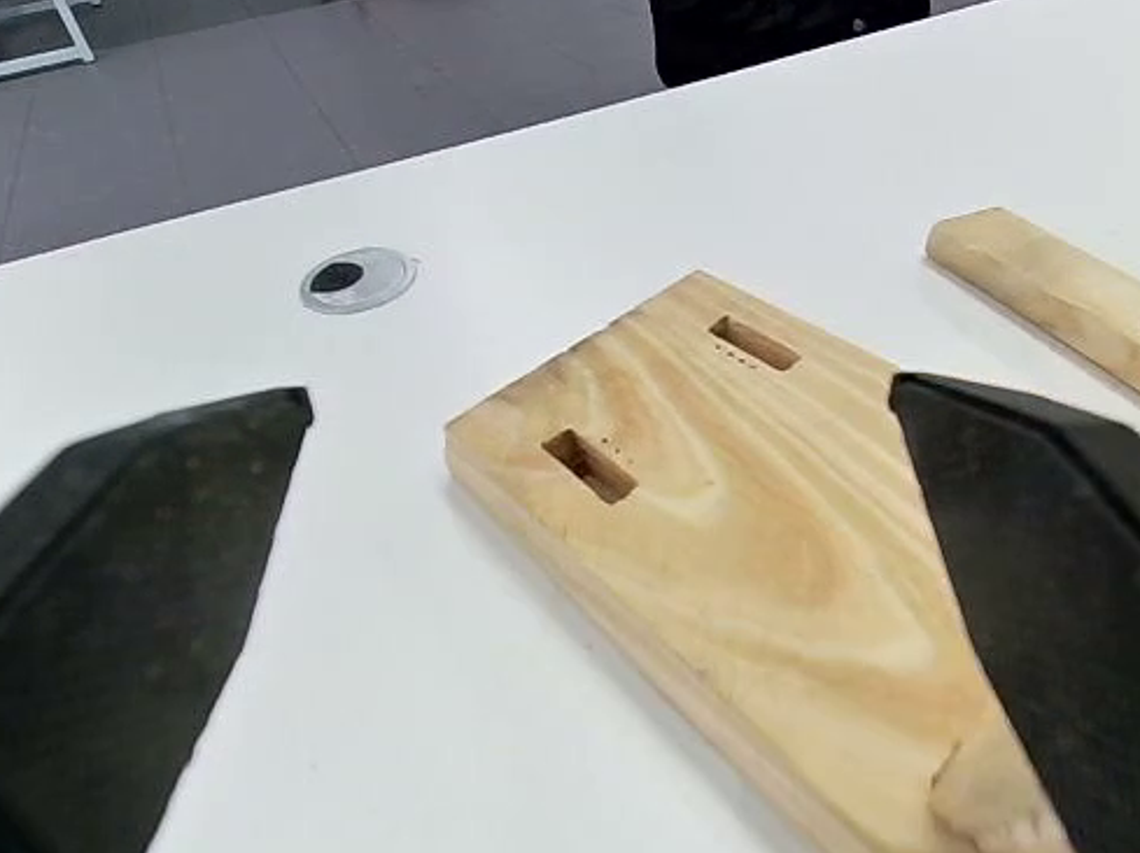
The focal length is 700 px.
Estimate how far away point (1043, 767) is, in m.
0.069
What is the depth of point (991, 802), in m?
0.139
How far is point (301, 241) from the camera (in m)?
0.402
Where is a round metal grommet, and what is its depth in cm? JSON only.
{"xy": [369, 278], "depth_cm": 37.4}
